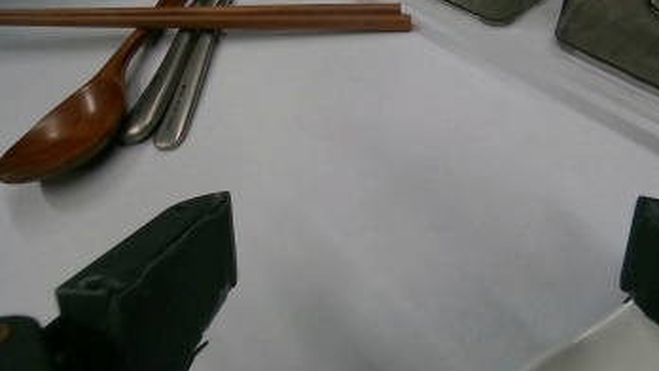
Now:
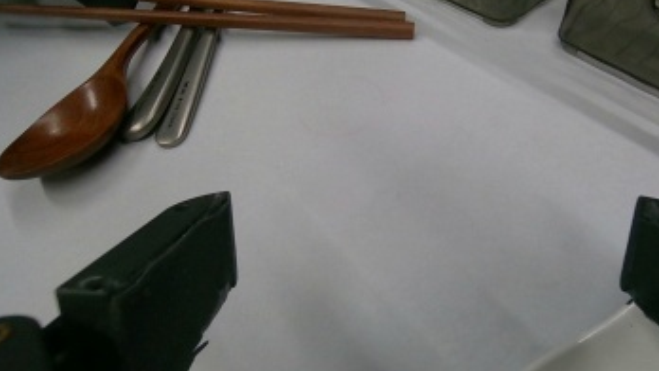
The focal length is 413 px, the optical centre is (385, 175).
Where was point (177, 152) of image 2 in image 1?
[175, 154]
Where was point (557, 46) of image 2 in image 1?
[554, 44]
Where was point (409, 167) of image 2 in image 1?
[407, 167]
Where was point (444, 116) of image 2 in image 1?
[441, 116]
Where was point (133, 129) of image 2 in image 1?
[131, 132]
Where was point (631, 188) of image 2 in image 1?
[629, 186]
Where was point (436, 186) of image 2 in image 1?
[433, 186]
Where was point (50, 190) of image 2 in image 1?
[49, 193]
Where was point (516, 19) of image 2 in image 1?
[512, 19]
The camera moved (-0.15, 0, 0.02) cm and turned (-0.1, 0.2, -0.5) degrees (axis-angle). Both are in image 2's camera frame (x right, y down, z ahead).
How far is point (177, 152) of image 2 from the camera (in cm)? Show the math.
In image 1: (175, 154)
Lens distortion: small
With the camera's turn undone = (175, 154) rotated by (0.1, -0.2, 0.5) degrees = (173, 151)
Disparity in x = 173 - 177 = -4 px, too small to triangulate
Depth ≈ 17.6 cm
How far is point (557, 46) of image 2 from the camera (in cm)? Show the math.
In image 1: (554, 44)
Lens distortion: small
With the camera's turn undone = (554, 44) rotated by (0.1, -0.2, 0.5) degrees = (554, 45)
Disparity in x = 554 - 557 = -3 px, too small to triangulate
Depth ≈ 19.9 cm
